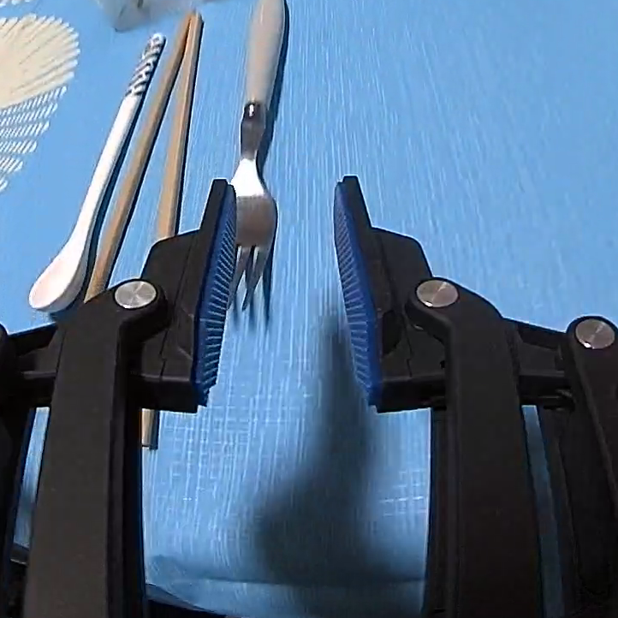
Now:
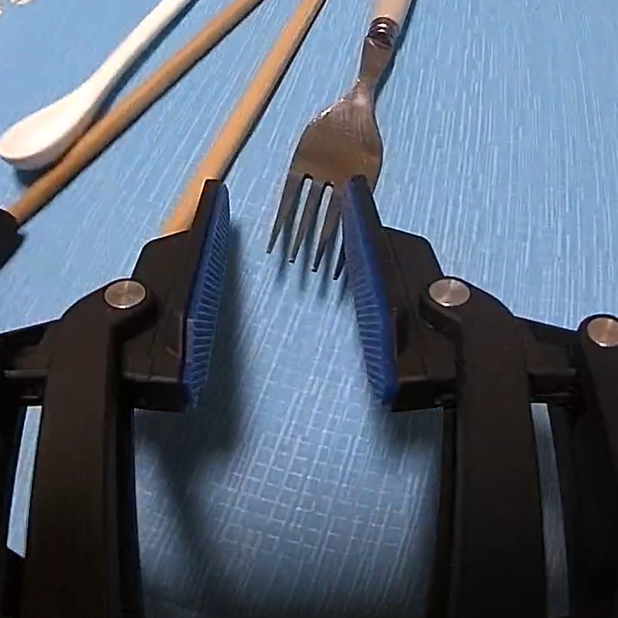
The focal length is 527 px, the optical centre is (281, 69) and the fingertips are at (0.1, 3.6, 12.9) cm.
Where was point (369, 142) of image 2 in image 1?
[264, 205]
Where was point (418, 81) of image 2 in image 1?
[294, 140]
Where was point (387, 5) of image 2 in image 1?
[252, 89]
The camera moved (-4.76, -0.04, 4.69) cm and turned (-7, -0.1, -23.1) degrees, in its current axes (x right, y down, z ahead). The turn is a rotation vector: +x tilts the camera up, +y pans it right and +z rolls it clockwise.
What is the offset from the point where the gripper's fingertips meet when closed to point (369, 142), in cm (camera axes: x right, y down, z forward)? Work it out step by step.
In image 1: (264, 205)
Lens distortion: small
Corrected for the turn = (264, 205) rotated by (7, 0.1, 23.1) degrees = (227, 123)
Disparity in x = 227 − 369 = -142 px
Pixels from centre = 227 − 281 = -54 px
Depth = (focal length × move right − pixels from centre × move ahead) ÷ disparity = (527 × (-4.76) − (-54) × 4.69) ÷ (-142) = (-2508.52 − (-253.26)) ÷ (-142) = -2255.26 ÷ (-142) = 15.9 cm
Right of the camera = (x − centre x) × depth ÷ focal length = (369 − 281) × 15.9 ÷ 527 = 2.7 cm
Down from the camera = (y − centre y) × depth ÷ focal length = (142 − 69) × 15.9 ÷ 527 = 2.2 cm
Offset = (right, down, depth) − fingertips = (2.7, 2.2, 15.9) − (0.1, 3.6, 12.9) = (2.6, -1.4, 3.0) cm
Would closing now pinch that exact spot? no
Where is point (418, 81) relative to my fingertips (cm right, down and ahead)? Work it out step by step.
In image 1: (294, 140)
Lens distortion: small
Corrected for the turn = (294, 140) rotated by (7, 0.1, 23.1) degrees = (279, 76)
Disparity in x = 279 − 418 = -139 px
Pixels from centre = 279 − 281 = -2 px
Depth = (focal length × move right − pixels from centre × move ahead) ÷ disparity = (527 × (-4.76) − (-2) × 4.69) ÷ (-139) = (-2508.52 − (-9.38)) ÷ (-139) = -2499.14 ÷ (-139) = 18.0 cm
Right of the camera = (x − centre x) × depth ÷ focal length = (418 − 281) × 18.0 ÷ 527 = 4.7 cm
Down from the camera = (y − centre y) × depth ÷ focal length = (81 − 69) × 18.0 ÷ 527 = 0.4 cm
Offset = (right, down, depth) − fingertips = (4.7, 0.4, 18.0) − (0.1, 3.6, 12.9) = (4.6, -3.2, 5.1) cm
Would closing now pinch that exact spot? no
